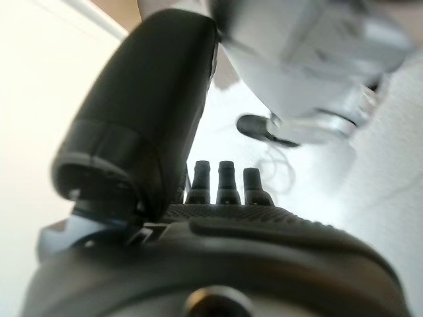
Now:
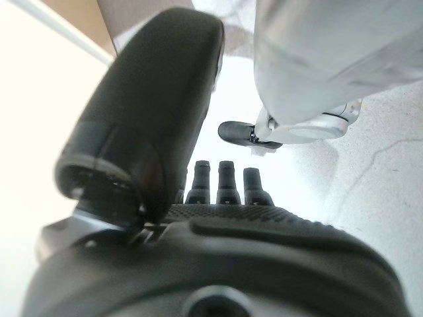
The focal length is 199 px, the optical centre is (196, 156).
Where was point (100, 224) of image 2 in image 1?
moved
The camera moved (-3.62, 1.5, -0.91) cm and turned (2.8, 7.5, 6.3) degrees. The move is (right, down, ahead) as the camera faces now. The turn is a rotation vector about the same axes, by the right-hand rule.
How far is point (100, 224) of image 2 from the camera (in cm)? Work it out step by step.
Same point in image 1: it moved, so can't triangulate
Depth ≈ 6.0 cm
